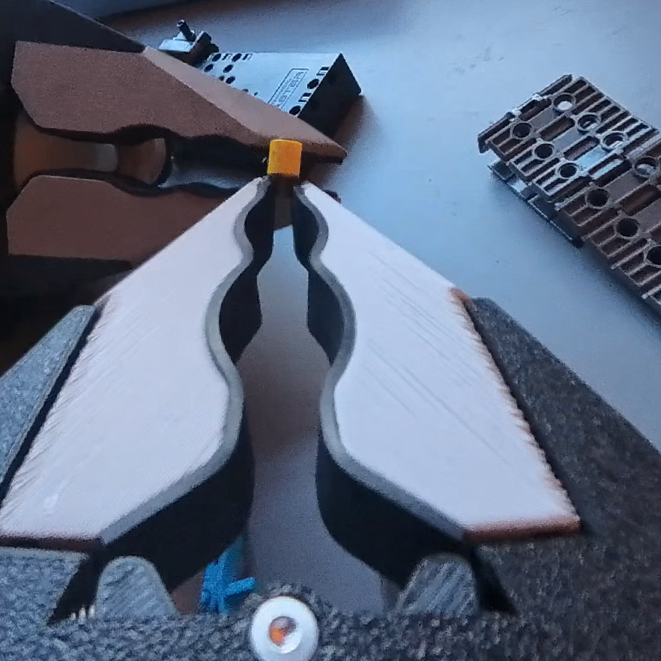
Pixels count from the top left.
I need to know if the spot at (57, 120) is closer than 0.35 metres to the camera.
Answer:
Yes.
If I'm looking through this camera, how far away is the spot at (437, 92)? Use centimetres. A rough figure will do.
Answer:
Approximately 26 centimetres.
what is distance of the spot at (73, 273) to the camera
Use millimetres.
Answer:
Approximately 177 millimetres.
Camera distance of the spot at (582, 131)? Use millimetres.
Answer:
Approximately 191 millimetres.
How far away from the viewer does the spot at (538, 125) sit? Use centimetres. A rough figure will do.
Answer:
Approximately 20 centimetres.
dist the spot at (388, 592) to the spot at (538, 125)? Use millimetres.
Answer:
Approximately 149 millimetres.
